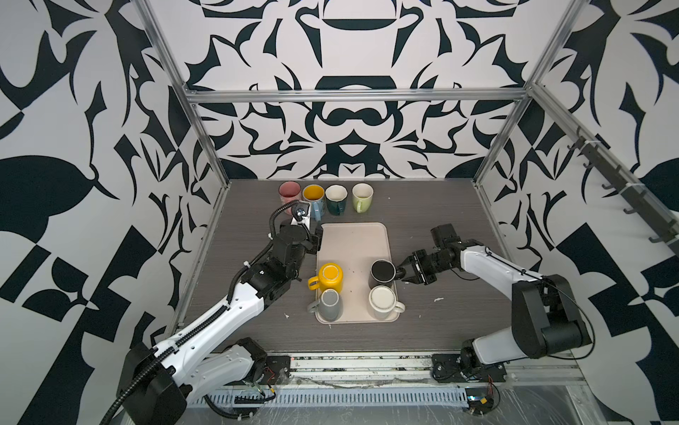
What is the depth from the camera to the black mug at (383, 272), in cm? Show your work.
Opposite edges: (381, 286), (385, 259)
Actual size ≈ 8.7 cm
Size in pixels = sqrt((385 - 381)^2 + (286 - 259)^2) = 27 px
Focal length ≈ 270 px
Depth = focal length * actual size / size in pixels = 270 * 8.7 / 27 = 87.0 cm
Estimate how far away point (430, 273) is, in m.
0.79
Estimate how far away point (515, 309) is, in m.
0.48
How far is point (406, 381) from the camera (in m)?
0.74
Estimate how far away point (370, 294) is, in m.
0.82
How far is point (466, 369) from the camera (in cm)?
69.0
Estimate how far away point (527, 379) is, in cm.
73.6
